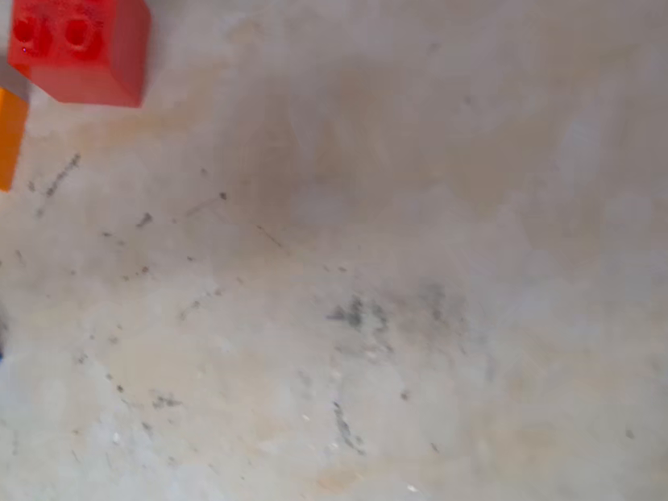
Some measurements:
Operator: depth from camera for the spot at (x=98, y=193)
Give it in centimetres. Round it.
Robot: 18 cm
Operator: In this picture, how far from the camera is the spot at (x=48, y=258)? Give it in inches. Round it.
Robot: 7 in
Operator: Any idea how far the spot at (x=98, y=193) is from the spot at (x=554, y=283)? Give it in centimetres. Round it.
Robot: 15 cm
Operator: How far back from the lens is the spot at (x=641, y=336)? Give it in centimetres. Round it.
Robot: 20 cm
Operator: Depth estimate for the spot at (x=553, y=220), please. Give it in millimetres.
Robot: 200 mm
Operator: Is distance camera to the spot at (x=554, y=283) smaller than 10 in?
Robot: yep
